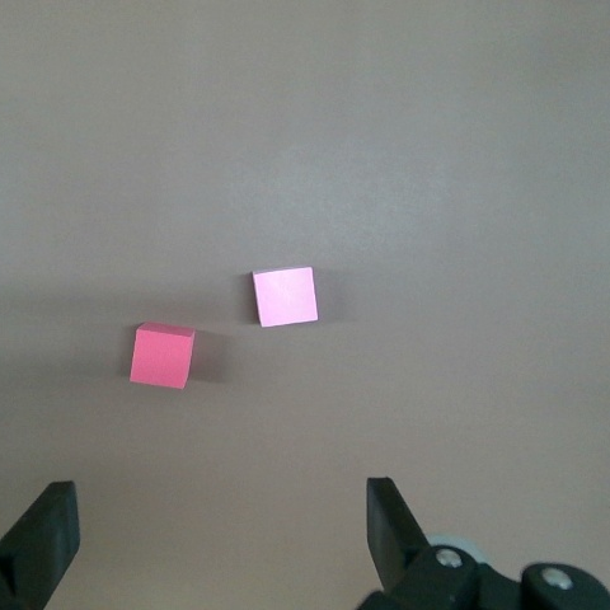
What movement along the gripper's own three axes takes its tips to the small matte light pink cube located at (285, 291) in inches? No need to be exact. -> 2 inches right, 1 inch up and 15 inches forward in the gripper frame.
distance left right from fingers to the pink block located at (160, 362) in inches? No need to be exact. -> 4 inches left to line up with the pink block located at (160, 362).
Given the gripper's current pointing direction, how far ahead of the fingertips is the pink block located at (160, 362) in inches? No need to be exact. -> Something like 15 inches.
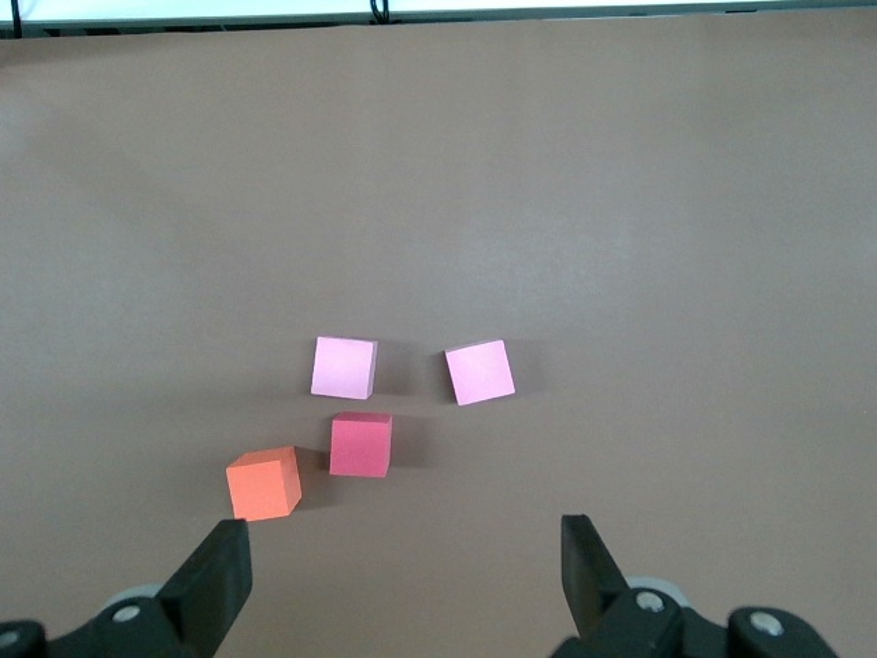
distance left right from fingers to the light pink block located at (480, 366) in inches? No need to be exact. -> 2 inches right to line up with the light pink block located at (480, 366).
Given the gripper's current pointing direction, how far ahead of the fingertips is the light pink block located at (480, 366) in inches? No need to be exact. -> Something like 16 inches.
